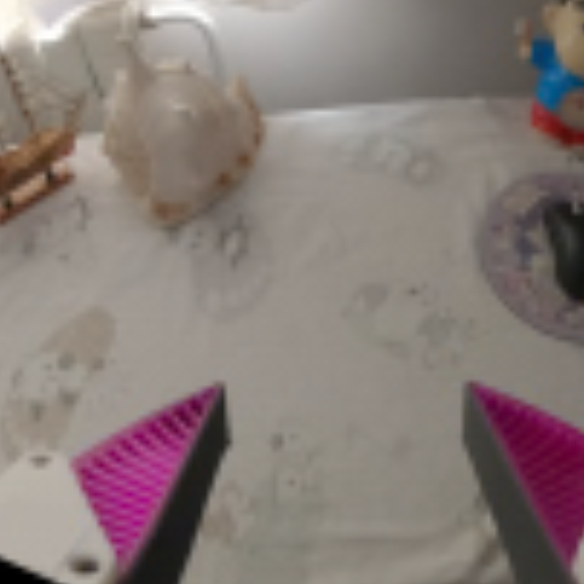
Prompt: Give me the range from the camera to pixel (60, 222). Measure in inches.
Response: 23.1

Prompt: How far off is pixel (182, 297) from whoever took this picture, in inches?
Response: 20.2

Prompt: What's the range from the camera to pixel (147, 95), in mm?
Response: 494

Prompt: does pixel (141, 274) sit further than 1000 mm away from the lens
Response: Nope

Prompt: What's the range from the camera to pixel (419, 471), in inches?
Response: 15.7

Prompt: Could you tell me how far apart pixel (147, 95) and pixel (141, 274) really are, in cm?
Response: 19.1

